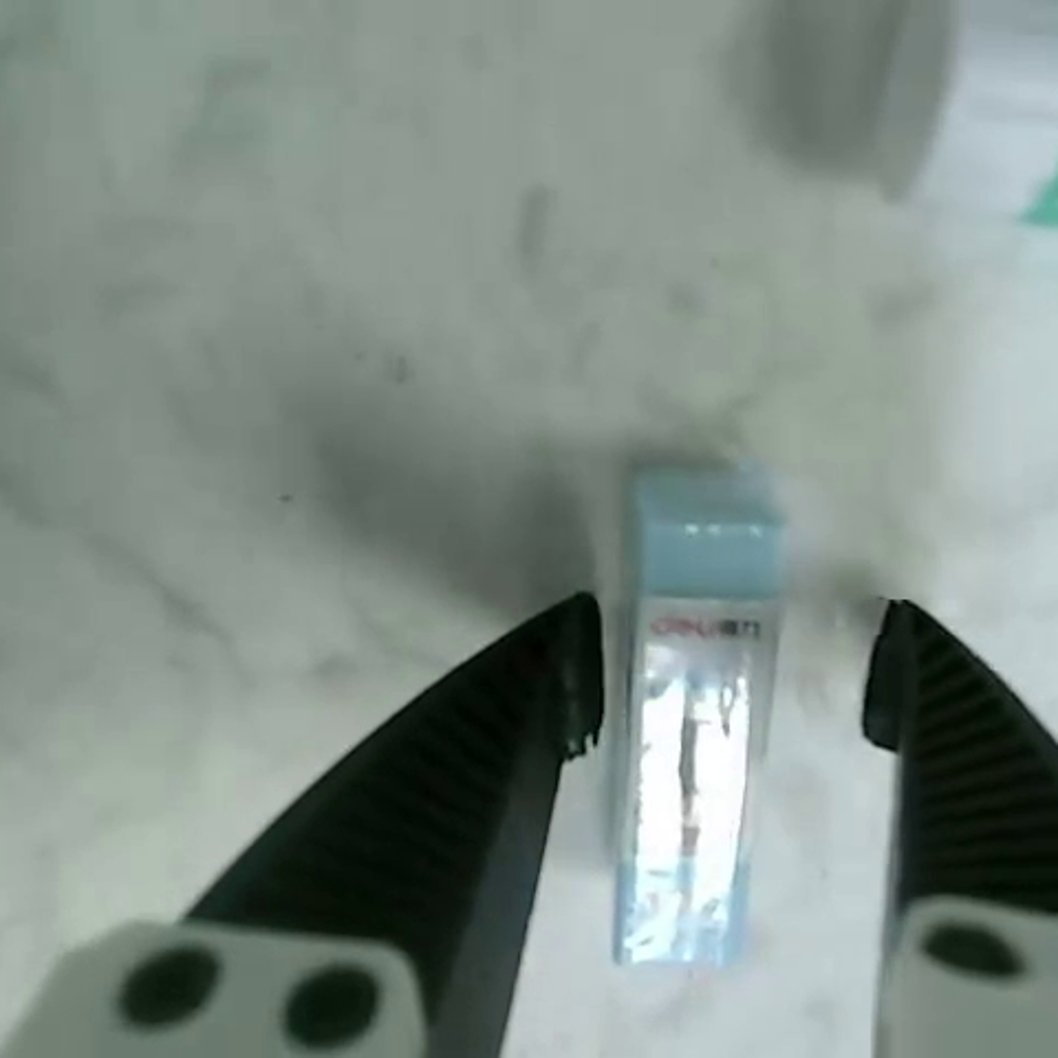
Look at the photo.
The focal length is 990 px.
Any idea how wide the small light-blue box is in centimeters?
Roughly 1.8 centimetres.
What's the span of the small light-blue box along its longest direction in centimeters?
Roughly 6.7 centimetres.
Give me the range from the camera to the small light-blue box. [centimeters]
Roughly 12.3 centimetres.
